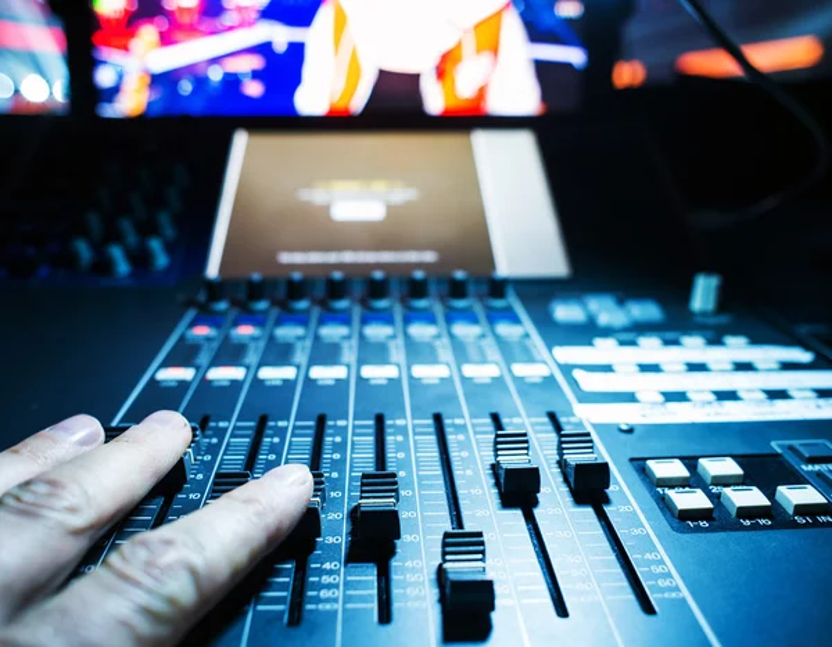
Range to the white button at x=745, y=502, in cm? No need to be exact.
25

